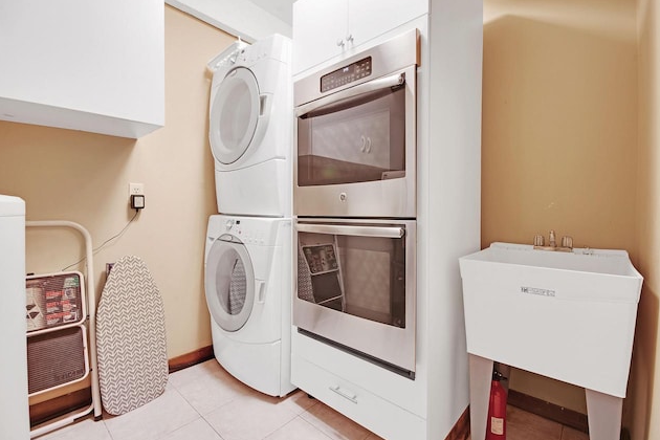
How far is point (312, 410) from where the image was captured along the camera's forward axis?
156 cm

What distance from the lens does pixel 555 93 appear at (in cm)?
143

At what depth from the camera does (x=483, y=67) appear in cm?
164

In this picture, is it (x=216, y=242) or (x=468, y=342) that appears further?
(x=216, y=242)

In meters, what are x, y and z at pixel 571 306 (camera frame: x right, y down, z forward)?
(0.78, 0.28, 0.97)

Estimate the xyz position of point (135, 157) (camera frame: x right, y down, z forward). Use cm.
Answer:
(-114, -37, 179)

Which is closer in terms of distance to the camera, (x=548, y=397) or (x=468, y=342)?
(x=468, y=342)

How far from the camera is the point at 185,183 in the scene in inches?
79.1

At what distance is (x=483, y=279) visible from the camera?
1130 mm

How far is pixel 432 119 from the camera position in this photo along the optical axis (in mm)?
1101

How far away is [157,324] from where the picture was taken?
1.75 m

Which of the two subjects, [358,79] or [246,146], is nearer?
[358,79]

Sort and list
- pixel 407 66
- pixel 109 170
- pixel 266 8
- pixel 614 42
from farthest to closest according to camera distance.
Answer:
1. pixel 266 8
2. pixel 109 170
3. pixel 614 42
4. pixel 407 66

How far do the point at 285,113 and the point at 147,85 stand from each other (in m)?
0.63

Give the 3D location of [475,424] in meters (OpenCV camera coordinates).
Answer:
(0.59, 0.83, 1.23)

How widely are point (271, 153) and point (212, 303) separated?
3.30 feet

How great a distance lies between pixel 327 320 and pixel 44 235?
4.74 feet

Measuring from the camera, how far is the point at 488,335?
1148 millimetres

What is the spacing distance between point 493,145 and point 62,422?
2.54 metres

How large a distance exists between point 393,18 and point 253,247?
4.00ft

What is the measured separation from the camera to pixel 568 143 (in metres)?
1.40

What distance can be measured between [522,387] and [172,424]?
1748 mm

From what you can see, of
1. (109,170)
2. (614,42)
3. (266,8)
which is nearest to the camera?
(614,42)
